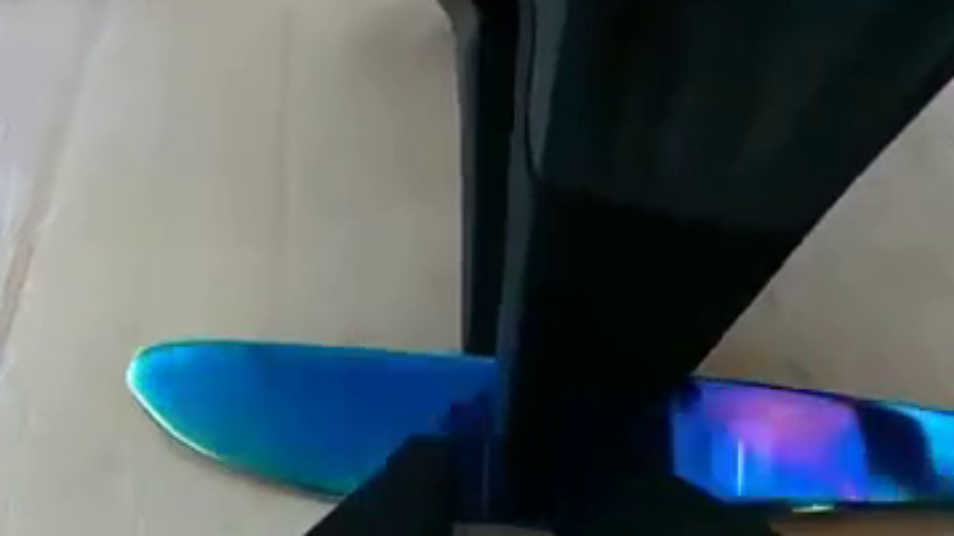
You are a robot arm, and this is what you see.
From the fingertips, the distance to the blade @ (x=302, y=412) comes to 3.1 centimeters.
